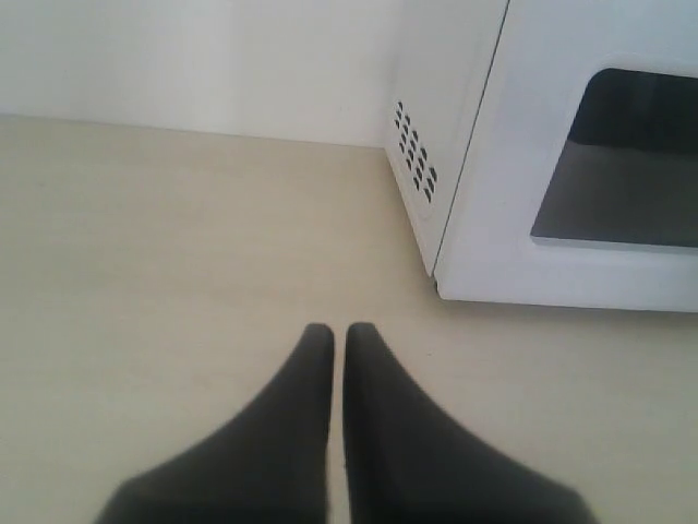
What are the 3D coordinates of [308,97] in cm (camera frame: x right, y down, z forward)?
(-4.8, -17.1, 65.7)

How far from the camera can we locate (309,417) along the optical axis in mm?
76

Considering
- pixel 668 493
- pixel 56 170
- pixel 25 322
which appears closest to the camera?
pixel 668 493

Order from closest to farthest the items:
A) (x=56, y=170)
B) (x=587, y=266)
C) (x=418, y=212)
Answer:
(x=587, y=266), (x=418, y=212), (x=56, y=170)

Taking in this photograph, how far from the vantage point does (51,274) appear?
0.416 meters

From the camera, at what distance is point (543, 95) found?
33.8 centimetres

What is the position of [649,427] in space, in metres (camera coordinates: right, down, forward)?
(0.196, 0.123, 0.352)

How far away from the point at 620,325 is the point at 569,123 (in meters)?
0.187

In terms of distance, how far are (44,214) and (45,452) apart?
26.2 cm

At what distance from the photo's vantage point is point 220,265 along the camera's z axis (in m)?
0.449

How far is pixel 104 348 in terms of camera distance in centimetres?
35.8

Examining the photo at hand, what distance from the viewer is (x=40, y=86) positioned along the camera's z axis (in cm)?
63.3

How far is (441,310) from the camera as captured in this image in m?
0.430

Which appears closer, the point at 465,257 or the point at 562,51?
the point at 562,51

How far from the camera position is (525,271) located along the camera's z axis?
41.4 centimetres

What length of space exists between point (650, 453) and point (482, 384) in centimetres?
10.5

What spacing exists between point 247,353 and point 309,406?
30.0cm

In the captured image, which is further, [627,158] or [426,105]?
[426,105]

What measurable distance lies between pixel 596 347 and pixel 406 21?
1.295ft

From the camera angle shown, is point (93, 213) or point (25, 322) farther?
point (93, 213)

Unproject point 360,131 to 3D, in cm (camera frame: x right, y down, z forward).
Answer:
(1.7, -13.6, 68.6)

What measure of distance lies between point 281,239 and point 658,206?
1.010 feet

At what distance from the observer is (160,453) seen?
297 millimetres
